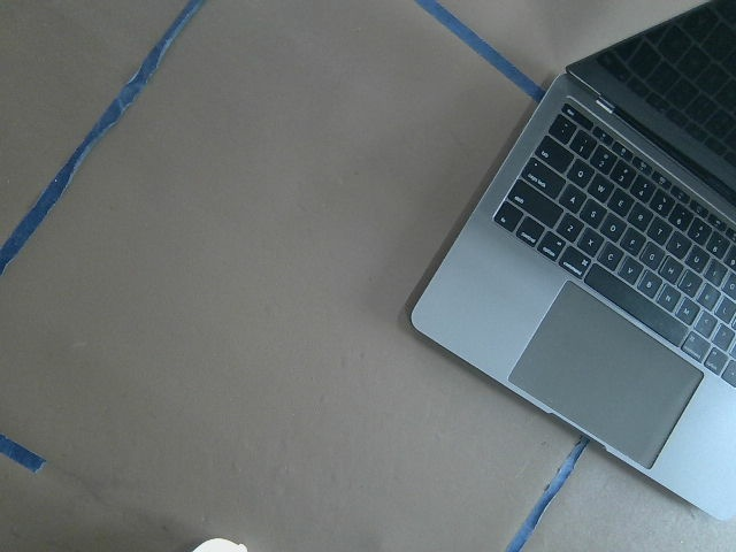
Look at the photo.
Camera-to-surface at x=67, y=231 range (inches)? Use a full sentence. The depth at the surface at x=67, y=231 is 13.1 inches.
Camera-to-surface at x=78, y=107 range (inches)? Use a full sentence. The depth at the surface at x=78, y=107 is 13.1 inches.
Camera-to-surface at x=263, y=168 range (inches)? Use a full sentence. The depth at the surface at x=263, y=168 is 13.9 inches.
